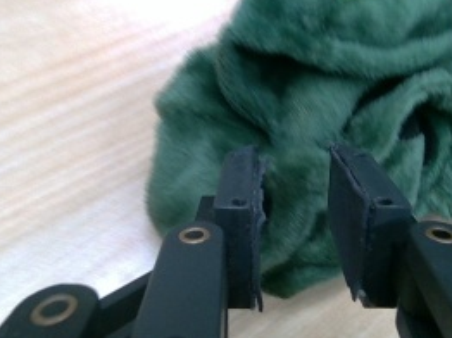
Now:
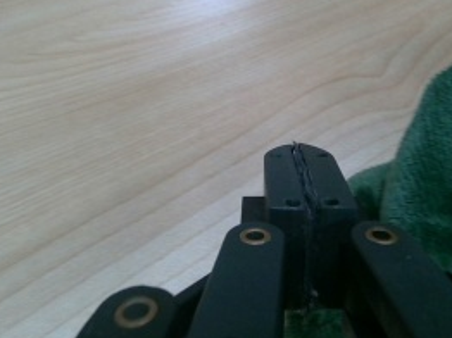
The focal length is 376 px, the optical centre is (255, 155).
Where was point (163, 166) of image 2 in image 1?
[88, 46]
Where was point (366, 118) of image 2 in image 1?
hidden
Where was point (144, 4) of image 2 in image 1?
out of view
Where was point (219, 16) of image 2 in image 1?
out of view
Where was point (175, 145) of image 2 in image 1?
[100, 32]
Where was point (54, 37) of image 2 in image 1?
out of view
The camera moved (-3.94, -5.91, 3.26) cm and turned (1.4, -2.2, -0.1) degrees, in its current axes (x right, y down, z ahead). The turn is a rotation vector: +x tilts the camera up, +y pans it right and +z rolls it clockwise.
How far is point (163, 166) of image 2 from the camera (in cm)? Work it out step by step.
Same point in image 1: (88, 46)
Lens distortion: small
Corrected for the turn = (88, 46) rotated by (-1.4, 2.2, 0.1) degrees = (106, 57)
Shift in y = 57 − 166 = -109 px
Pixels from centre = 57 − 155 = -98 px
Depth = (focal length × move down − pixels from centre × move ahead) / shift = (376 × (-5.91) − (-98) × 3.26) / (-109) = (-2222.16 − (-319.48)) / (-109) = -1902.68 / (-109) = 17.5 cm
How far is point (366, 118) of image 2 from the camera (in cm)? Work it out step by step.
Same point in image 1: hidden, so can't triangulate
Estimated depth ≈ 20.3 cm
